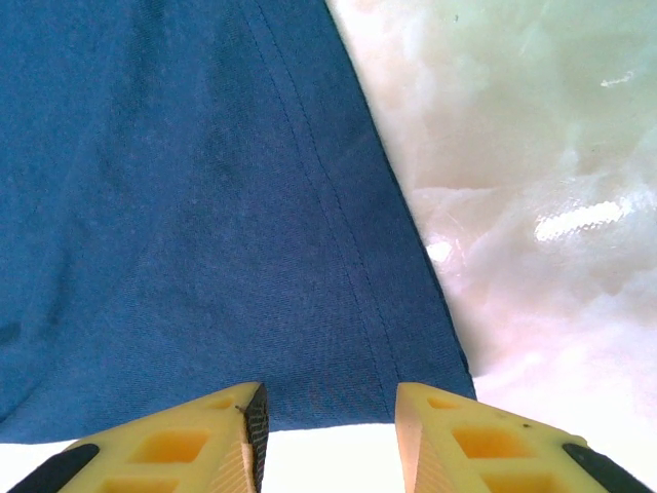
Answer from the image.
true distance the spot at pixel column 46, row 214 to the spot at pixel column 415, row 263:
165 millimetres
the spot at pixel column 380, row 103 camera depth:
126 millimetres
range the spot at pixel column 91, row 304 to the spot at pixel column 456, row 333:
152 millimetres
distance from camera to the spot at pixel column 82, row 324:
179 millimetres
the spot at pixel column 46, row 214 depth value:
181 millimetres
depth to the spot at pixel column 119, row 52:
154 millimetres
how much farther the spot at pixel column 91, row 304 is than the spot at pixel column 456, row 333:
50 millimetres
